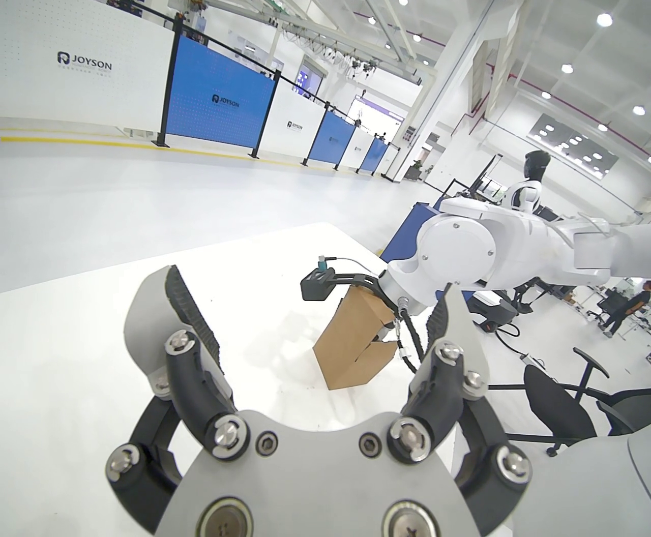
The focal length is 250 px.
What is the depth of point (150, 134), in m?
2.514
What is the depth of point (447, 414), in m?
0.067
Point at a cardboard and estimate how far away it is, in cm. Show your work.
Pixel: (349, 357)
Opposite edges: (327, 326), (387, 363)
Span in pixels = sqrt((387 - 327)**2 + (363 - 326)**2) = 70 px
Physical span ~ 10.7 cm
Distance = focal length * physical span / span in pixels = 250 * 10.7 / 70 = 38.2 cm
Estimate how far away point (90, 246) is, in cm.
121.0
